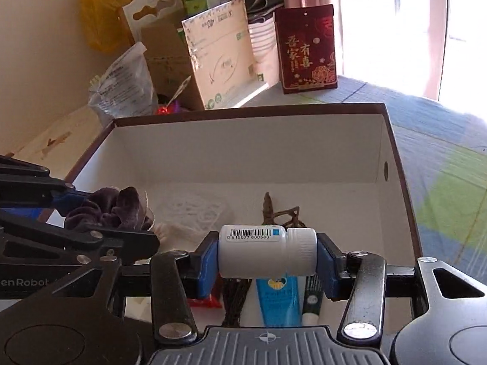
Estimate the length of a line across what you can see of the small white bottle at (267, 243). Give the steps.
True size ≈ 2.3 cm
Edges: (267, 225), (267, 278)
Apparent size = 278 - 225 = 53 px
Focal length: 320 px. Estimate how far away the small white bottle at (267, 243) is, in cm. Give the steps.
Distance from the camera = focal length × true size / apparent size = 320 × 2.3 / 53 = 13.9 cm
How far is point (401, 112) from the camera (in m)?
0.50
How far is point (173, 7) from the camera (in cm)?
133.9
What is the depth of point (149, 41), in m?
1.09
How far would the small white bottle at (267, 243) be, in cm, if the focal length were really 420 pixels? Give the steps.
Distance from the camera = focal length × true size / apparent size = 420 × 2.3 / 53 = 18.2 cm
